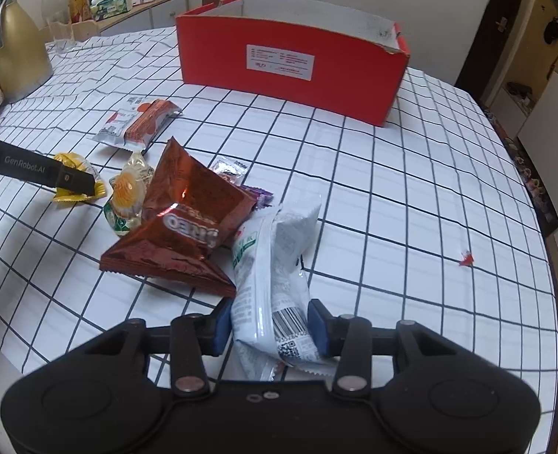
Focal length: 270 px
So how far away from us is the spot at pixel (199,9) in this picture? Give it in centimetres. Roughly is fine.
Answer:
About 28 centimetres
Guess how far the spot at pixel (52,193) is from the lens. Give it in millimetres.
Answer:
About 217 millimetres
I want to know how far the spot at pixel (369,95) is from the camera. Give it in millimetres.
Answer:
About 277 millimetres
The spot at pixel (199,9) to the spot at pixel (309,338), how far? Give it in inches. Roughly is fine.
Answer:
About 16 inches
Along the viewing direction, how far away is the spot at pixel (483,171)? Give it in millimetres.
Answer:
About 296 millimetres
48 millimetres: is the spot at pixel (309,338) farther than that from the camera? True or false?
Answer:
True
